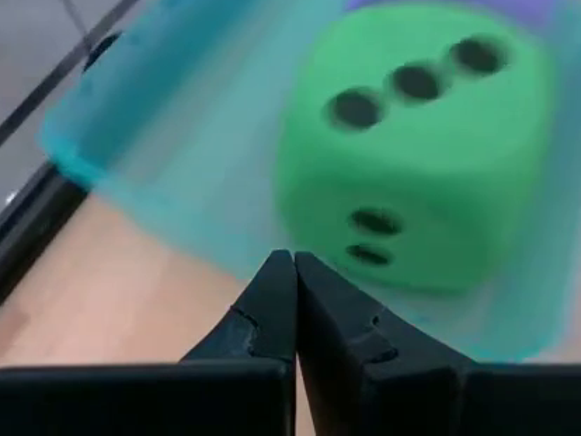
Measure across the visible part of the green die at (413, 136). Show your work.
True span ~ 10.5 cm
Endpoints: (372, 280), (452, 5)
Span in the image = sqrt((452 - 372)**2 + (280 - 5)**2) = 286 px
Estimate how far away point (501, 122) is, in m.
0.131
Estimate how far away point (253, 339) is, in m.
0.064
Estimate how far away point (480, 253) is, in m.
0.147
